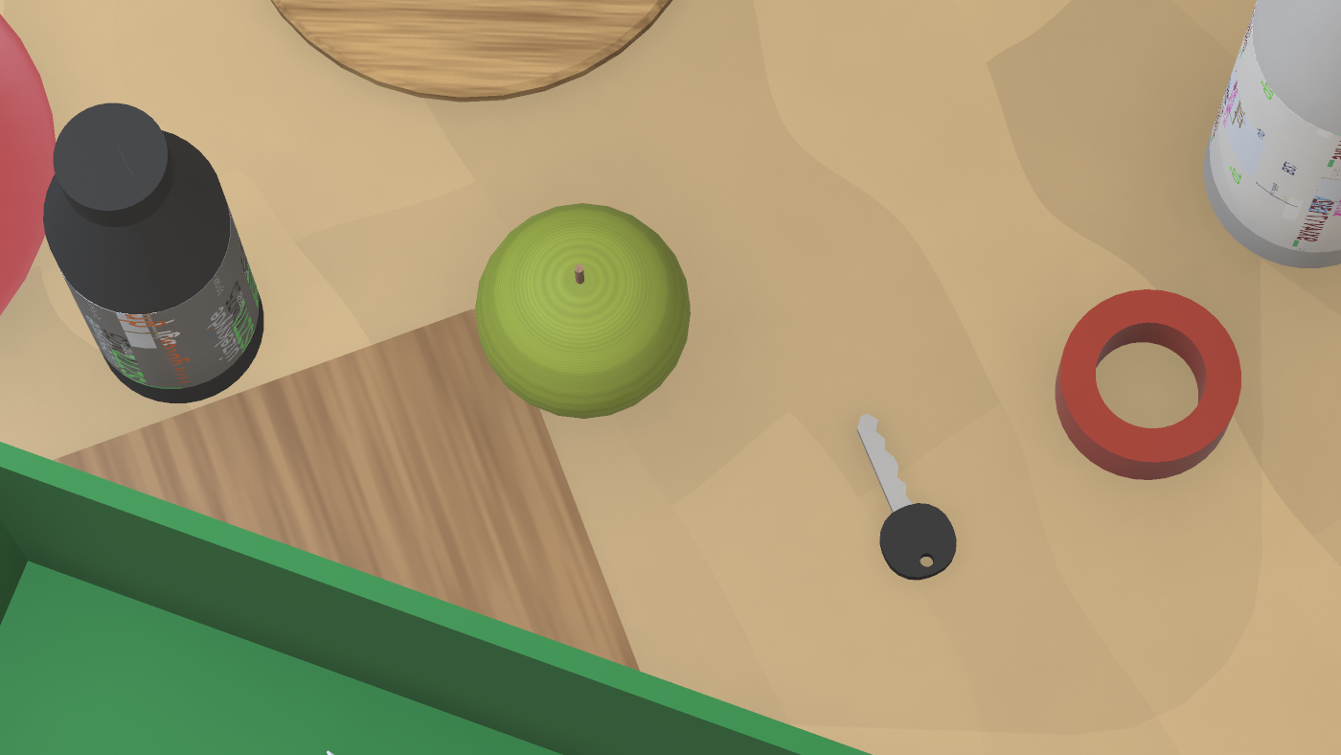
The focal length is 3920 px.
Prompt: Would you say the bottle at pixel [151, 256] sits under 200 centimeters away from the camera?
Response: Yes.

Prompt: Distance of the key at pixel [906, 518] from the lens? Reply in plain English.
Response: Roughly 113.7 centimeters from the viewpoint.

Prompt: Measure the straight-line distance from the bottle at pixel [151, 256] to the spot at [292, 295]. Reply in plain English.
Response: It comes to 11.9 centimeters.

